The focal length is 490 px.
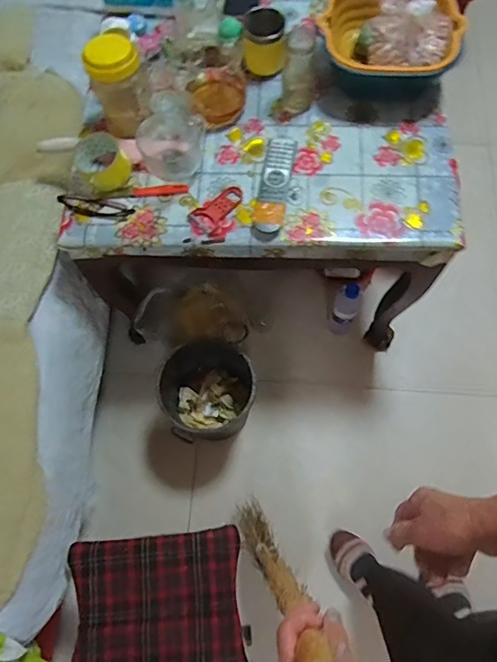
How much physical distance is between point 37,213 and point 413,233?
2.287ft

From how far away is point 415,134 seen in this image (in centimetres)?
87.4

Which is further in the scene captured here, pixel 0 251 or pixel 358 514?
pixel 358 514

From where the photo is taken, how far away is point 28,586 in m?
0.816

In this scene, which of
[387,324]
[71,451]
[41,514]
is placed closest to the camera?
[41,514]

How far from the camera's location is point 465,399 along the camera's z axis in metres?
1.216

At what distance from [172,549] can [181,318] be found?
0.537 m

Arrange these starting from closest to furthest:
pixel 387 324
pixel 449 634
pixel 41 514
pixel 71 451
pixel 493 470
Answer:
pixel 449 634 → pixel 41 514 → pixel 71 451 → pixel 493 470 → pixel 387 324

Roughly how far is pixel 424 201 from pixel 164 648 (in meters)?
0.903

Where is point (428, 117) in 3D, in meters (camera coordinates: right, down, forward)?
(0.329, -0.392, 0.893)

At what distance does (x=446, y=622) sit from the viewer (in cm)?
79.9

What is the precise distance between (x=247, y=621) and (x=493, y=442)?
0.705 m

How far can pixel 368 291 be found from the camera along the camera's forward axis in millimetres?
1230

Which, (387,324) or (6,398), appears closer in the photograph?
(6,398)

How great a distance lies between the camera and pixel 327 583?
3.559ft

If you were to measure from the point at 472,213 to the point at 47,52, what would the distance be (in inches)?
47.24

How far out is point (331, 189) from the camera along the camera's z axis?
2.793 ft

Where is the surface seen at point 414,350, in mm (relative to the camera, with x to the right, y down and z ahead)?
(437, 52, 1280)

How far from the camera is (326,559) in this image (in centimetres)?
109.7

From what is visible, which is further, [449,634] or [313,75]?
[313,75]

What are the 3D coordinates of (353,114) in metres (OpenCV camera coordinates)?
(0.193, -0.400, 0.898)

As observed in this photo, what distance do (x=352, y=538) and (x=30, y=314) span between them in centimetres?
81.9

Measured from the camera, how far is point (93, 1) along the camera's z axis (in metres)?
1.234
